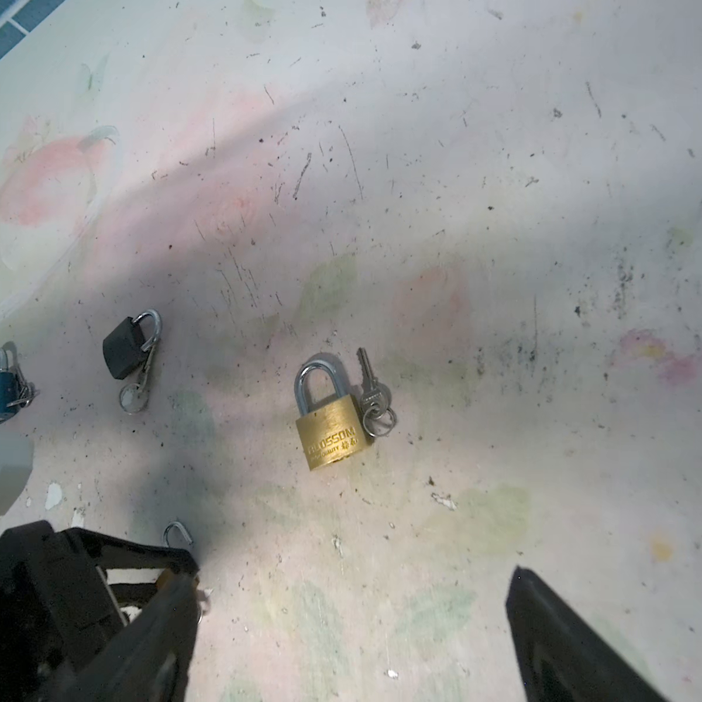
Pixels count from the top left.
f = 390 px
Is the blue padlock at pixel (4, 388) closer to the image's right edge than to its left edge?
no
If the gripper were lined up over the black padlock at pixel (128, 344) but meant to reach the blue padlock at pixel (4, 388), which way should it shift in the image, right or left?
left
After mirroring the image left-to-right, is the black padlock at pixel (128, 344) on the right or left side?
right
